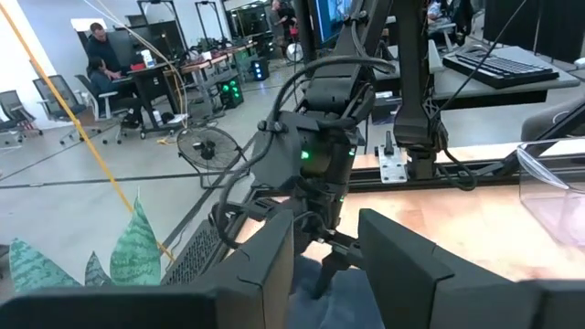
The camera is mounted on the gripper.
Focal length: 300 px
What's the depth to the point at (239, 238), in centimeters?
Approx. 56.9 centimeters.

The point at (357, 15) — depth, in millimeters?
Approx. 364 millimeters.

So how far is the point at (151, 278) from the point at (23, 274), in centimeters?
Approx. 9.1 centimeters.

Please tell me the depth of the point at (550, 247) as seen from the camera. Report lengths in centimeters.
Approx. 41.8 centimeters.

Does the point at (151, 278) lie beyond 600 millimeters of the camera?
No.

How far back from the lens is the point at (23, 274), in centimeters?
Approx. 22.7 centimeters.

